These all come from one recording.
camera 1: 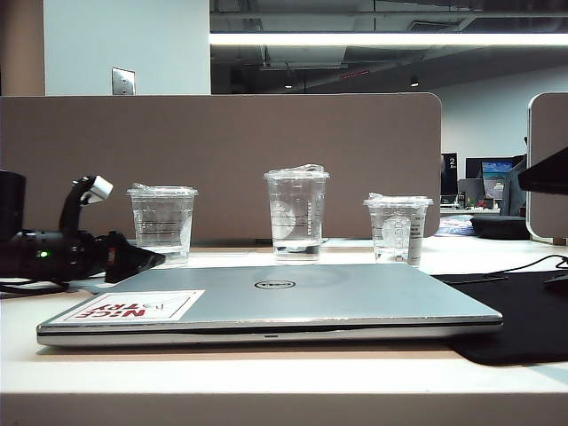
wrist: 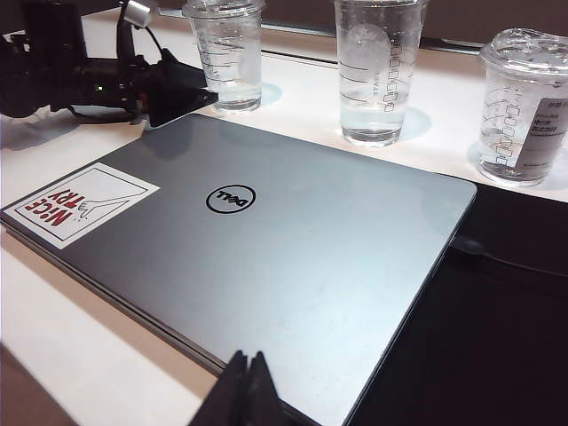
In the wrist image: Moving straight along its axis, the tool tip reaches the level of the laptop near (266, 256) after 148 mm.
